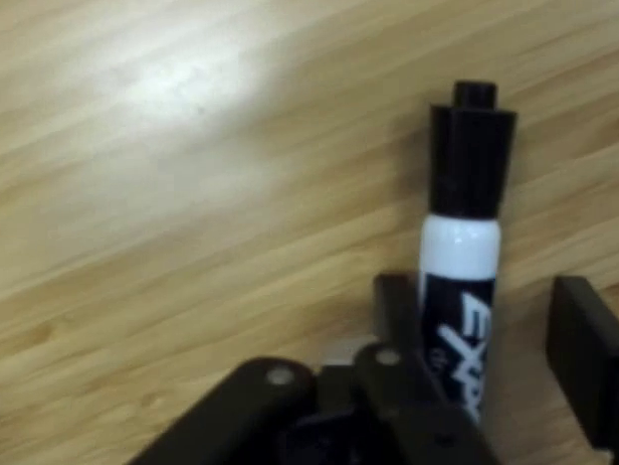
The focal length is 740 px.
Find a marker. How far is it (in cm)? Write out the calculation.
Position in the image: (473, 129)
Edges: (421, 244), (498, 253)
Span in the image = √((498 - 421)² + (253 - 244)²) = 78 px
Real span ≈ 1.6 cm
Depth = focal length × real span / span in the image = 740 × 1.6 / 78 = 15.2 cm
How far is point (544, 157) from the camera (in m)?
0.163
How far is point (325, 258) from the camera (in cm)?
16.8
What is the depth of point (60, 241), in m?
0.166
